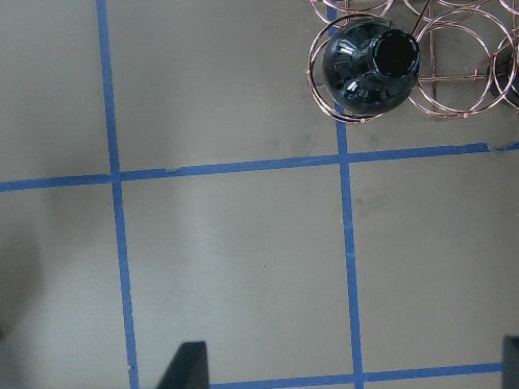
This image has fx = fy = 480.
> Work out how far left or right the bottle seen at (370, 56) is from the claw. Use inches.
right by 0.7
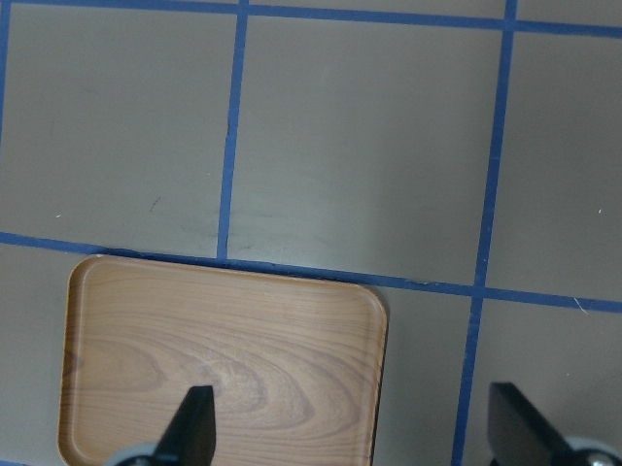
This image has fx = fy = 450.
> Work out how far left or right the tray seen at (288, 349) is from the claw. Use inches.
left by 1.5
